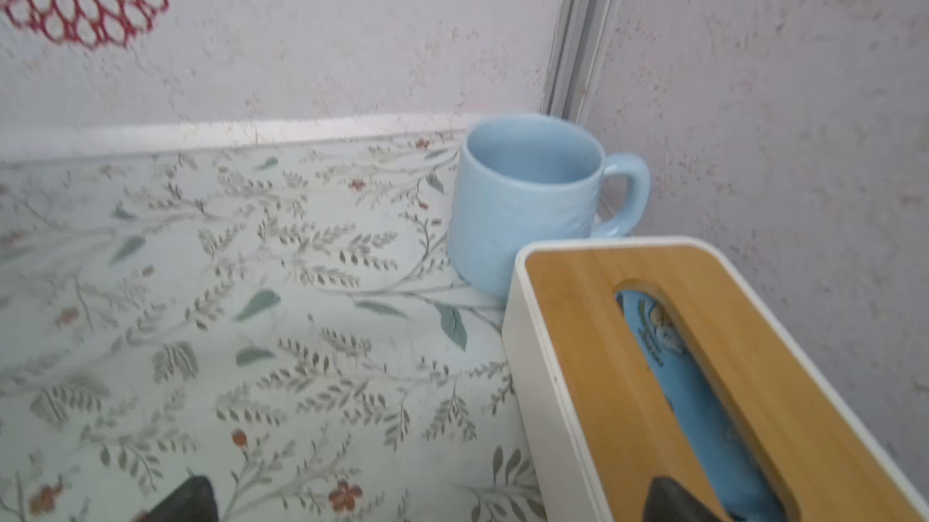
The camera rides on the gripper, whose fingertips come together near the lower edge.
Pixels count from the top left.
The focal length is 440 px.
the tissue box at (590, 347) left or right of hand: Right
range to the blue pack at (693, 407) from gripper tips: 17.7 cm
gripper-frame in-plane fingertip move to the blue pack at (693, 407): 12.8 cm right, 7.1 cm down
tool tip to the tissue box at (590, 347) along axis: 10.6 cm
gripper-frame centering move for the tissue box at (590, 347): 7.4 cm right, 4.1 cm down
